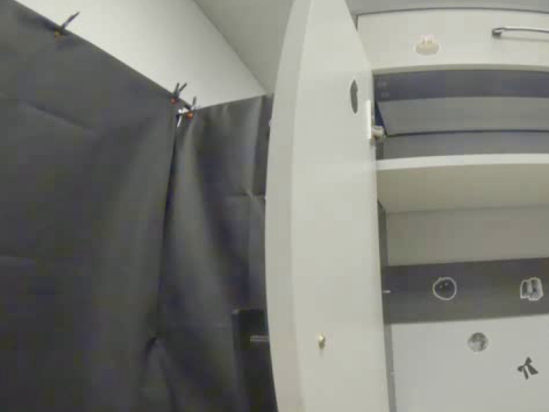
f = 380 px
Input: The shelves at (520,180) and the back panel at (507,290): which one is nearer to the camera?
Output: The shelves, I think.
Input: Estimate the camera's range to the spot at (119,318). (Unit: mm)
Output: Estimated at 448 mm.
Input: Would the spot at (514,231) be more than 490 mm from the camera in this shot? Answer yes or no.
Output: no
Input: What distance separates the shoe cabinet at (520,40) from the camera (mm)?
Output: Approximately 213 mm.
